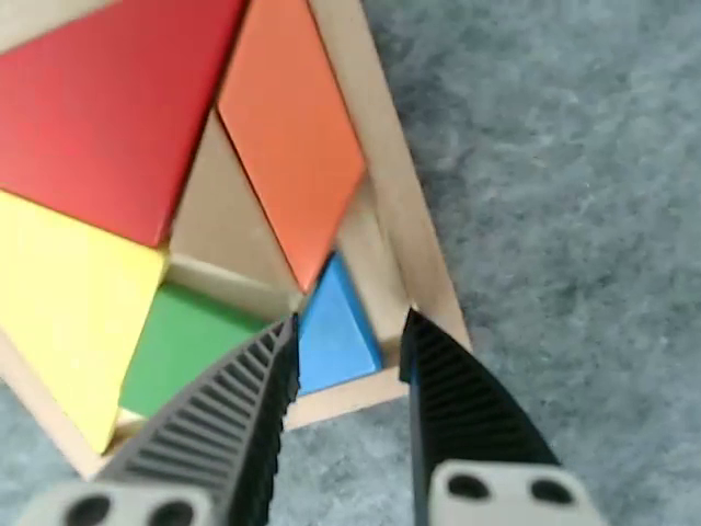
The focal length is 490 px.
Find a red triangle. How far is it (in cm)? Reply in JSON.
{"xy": [104, 109], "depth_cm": 10.8}
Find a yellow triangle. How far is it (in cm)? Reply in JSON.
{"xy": [60, 297], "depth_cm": 12.8}
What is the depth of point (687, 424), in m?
0.15
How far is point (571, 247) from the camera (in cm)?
12.9
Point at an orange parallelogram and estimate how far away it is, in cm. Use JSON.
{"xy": [290, 144], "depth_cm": 11.2}
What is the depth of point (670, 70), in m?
0.11
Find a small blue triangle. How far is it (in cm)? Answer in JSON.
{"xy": [334, 341], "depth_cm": 13.5}
